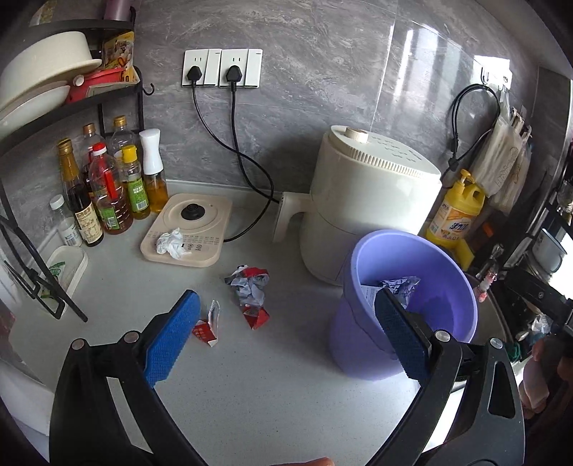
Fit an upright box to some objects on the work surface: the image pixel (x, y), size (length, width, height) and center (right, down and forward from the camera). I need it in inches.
- red torn wrapper: [255, 317], [1.5, 1.1, 1.3], [-1.9, 4.9, 12.8] in
- red silver crumpled wrapper: [248, 282], [3.2, 2.3, 2.3], [-1.9, 3.9, 13.2] in

